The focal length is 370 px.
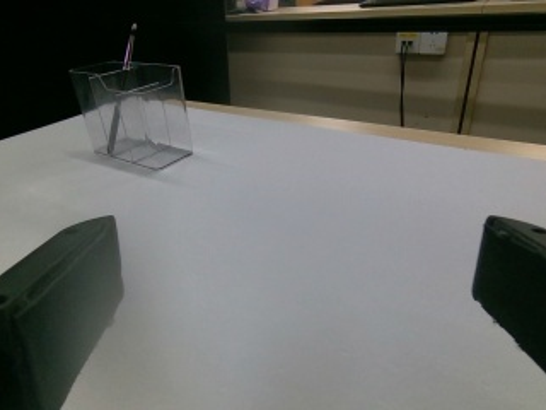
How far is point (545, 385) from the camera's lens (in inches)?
6.66

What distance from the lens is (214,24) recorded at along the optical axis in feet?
4.381

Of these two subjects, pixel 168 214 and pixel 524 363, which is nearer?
pixel 524 363

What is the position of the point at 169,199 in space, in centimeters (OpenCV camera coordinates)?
(-9.7, -0.6, 34.5)

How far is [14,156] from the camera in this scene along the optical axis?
470 mm

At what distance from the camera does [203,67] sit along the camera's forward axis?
52.79 inches

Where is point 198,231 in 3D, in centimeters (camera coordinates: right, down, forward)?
(-5.9, 2.1, 29.5)

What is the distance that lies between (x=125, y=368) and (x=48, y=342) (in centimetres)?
14.8

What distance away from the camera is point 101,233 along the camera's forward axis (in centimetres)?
7.8

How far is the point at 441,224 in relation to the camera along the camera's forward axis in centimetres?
28.2

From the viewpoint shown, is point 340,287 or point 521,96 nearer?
point 340,287

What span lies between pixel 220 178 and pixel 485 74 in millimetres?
1302

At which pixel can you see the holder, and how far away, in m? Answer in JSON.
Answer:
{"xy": [133, 111], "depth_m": 0.375}

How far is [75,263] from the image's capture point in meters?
0.068

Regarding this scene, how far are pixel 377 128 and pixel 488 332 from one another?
15.00 inches

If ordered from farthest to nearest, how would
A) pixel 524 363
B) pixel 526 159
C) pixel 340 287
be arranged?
1. pixel 526 159
2. pixel 340 287
3. pixel 524 363

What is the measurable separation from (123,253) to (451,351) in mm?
223

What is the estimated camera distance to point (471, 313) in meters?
0.207
